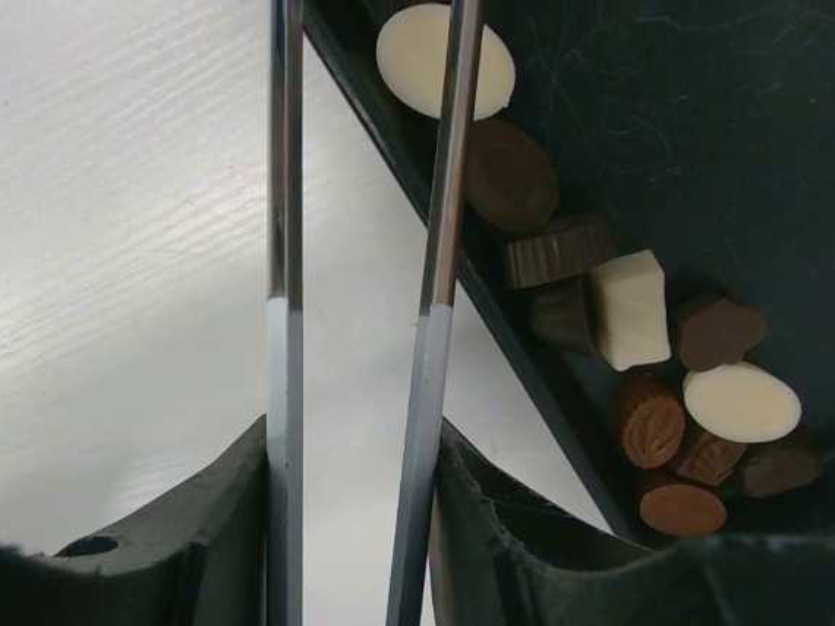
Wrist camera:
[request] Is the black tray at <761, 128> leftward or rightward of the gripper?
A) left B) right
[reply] B)
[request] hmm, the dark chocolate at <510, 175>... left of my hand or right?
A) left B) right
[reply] B)
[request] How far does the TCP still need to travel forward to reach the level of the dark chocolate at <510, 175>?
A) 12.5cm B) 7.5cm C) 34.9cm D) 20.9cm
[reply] B)
